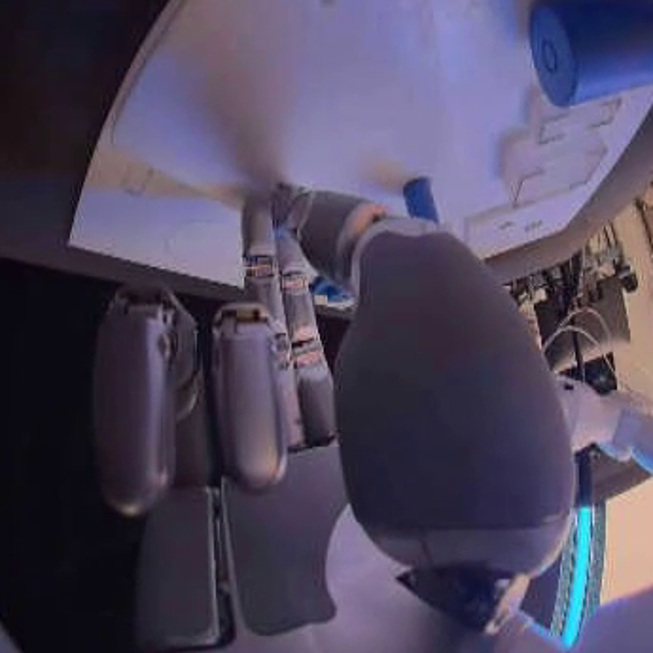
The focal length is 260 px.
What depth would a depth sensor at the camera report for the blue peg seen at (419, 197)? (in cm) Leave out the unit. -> 11.9
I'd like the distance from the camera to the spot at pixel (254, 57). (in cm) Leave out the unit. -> 6.4
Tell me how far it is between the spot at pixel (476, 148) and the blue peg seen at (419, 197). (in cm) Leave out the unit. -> 4.7
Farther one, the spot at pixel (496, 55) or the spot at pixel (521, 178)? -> spot at pixel (521, 178)
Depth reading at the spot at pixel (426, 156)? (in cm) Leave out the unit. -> 12.1
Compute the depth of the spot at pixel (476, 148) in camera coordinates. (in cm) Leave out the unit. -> 11.5
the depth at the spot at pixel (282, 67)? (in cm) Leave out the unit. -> 6.9
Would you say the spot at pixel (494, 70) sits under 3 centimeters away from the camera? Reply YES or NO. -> NO.
